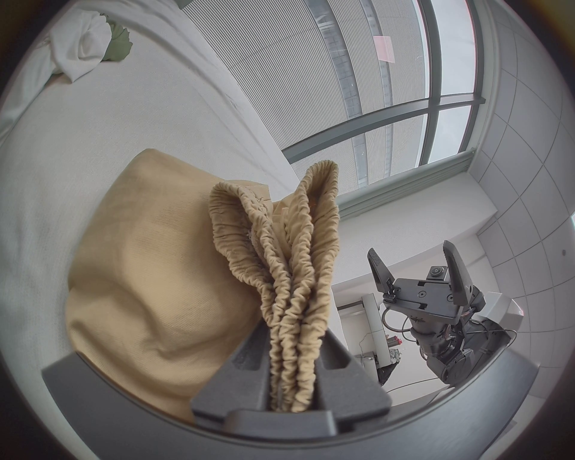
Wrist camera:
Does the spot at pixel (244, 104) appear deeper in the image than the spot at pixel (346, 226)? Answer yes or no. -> no
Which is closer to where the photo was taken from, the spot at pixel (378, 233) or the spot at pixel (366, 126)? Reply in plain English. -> The spot at pixel (366, 126) sits closer.
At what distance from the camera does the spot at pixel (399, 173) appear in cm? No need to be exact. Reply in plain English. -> Maybe 148 centimeters.
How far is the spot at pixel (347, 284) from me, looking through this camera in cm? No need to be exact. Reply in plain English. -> Its depth is about 192 centimeters.
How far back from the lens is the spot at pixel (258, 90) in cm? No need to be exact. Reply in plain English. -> Estimated at 80 centimeters.
